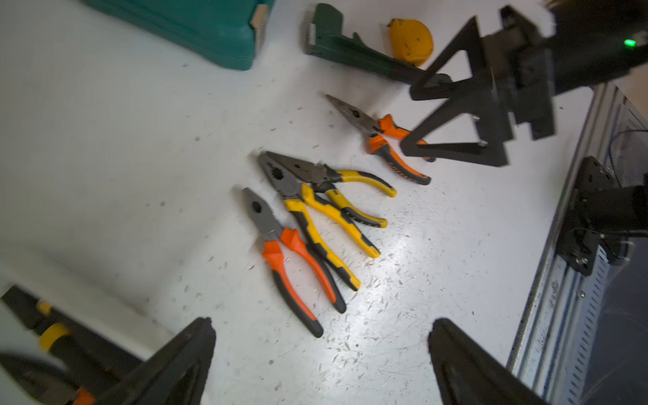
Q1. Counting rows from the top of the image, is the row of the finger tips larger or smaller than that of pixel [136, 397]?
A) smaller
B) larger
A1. A)

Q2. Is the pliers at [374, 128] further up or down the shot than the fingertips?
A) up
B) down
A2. A)

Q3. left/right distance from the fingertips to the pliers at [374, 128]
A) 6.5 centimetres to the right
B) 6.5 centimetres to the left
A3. A)

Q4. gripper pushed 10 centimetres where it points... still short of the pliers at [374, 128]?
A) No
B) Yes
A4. B)

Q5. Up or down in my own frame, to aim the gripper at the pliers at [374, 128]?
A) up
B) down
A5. A)

